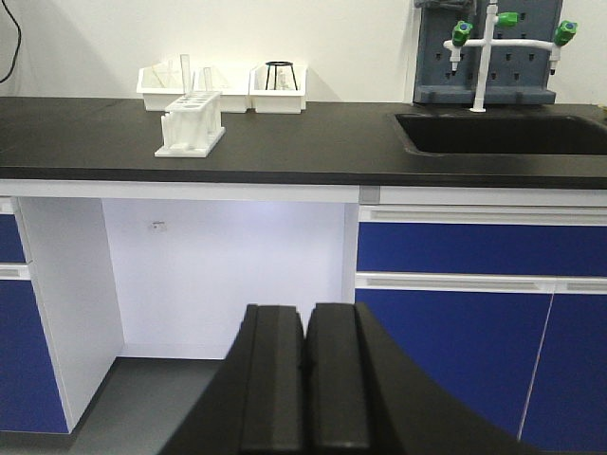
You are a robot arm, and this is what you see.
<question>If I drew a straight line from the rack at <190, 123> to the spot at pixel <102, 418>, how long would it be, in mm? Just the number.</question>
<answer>890</answer>
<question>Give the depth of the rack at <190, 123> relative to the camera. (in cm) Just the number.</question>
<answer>94.2</answer>
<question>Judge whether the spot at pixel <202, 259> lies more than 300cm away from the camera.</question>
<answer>No</answer>
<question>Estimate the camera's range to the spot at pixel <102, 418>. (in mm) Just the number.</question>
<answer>1301</answer>
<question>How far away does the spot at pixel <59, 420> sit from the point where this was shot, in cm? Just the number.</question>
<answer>115.5</answer>
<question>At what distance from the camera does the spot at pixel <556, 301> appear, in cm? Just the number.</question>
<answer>95.2</answer>
